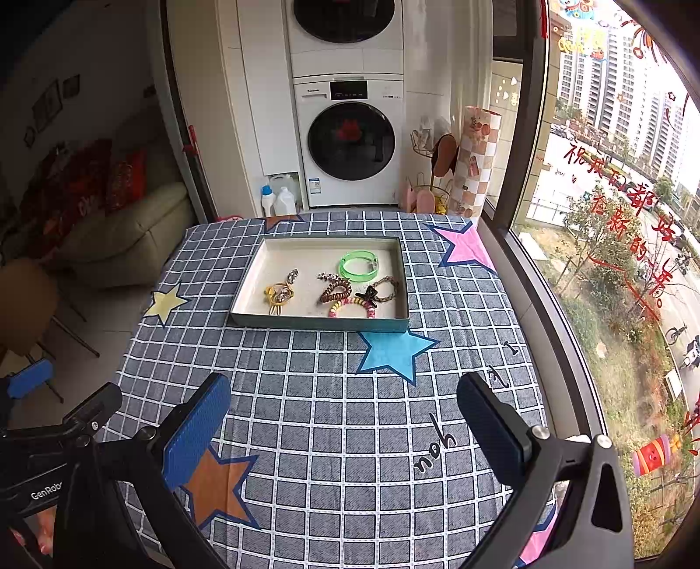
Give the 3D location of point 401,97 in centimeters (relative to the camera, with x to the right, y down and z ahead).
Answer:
(31.6, -108.1, 112.7)

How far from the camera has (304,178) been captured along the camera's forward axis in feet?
5.094

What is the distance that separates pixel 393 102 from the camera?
3.778 ft

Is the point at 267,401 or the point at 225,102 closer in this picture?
the point at 267,401

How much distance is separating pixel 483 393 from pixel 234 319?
421 millimetres

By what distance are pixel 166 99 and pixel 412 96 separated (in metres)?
1.288

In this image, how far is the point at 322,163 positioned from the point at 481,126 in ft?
3.043

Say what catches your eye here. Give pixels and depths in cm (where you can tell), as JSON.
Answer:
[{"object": "brown spiral hair tie", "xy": [336, 289]}, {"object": "pink-yellow bead bracelet", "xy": [352, 307]}, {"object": "green bangle", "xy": [359, 266]}, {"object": "shallow grey-green tray", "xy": [320, 323], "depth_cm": 41.8}]

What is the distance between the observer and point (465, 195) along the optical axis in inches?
42.91

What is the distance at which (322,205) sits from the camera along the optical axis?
1680 mm

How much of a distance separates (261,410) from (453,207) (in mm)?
1222

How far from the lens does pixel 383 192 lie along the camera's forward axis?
62.41 inches

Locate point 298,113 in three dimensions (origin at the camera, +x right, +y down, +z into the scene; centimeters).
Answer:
(-24.3, -102.2, 121.8)

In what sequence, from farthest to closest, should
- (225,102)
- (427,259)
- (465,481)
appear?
(225,102) > (427,259) > (465,481)

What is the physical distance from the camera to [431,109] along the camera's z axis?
118.2 centimetres

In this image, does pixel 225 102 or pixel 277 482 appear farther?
pixel 225 102

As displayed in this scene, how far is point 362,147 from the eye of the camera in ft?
4.409

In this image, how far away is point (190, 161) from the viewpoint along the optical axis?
1117 mm
